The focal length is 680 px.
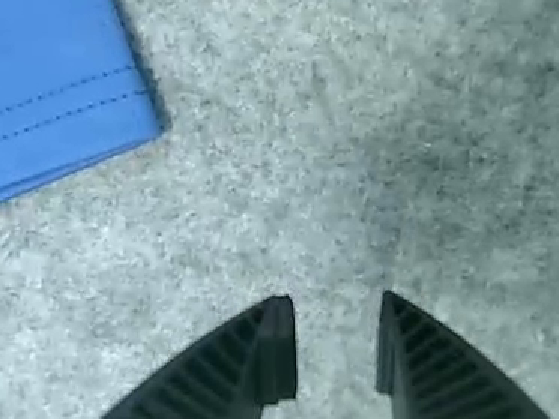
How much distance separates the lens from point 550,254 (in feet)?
0.51

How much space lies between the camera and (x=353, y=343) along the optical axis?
165 millimetres

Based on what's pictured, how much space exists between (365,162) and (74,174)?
7.0cm

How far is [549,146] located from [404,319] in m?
0.06

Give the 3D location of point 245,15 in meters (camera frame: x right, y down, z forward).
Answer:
(-0.008, -0.044, 0.155)

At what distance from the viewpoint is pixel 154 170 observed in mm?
165

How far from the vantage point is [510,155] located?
152 millimetres

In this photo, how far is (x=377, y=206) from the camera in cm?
15.9

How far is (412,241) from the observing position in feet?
0.52

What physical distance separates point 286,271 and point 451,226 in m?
0.04

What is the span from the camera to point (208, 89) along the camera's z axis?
0.524 ft

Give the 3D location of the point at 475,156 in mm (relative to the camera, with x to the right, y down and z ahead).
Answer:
(45, -12, 154)

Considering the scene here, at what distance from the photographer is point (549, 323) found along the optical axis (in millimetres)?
158

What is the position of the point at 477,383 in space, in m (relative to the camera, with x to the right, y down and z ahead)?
(0.030, 0.027, 0.102)

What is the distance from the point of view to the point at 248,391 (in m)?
0.11

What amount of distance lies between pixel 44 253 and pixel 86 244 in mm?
11

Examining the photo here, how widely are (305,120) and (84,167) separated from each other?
0.176 feet

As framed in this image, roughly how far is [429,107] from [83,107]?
3.11 inches
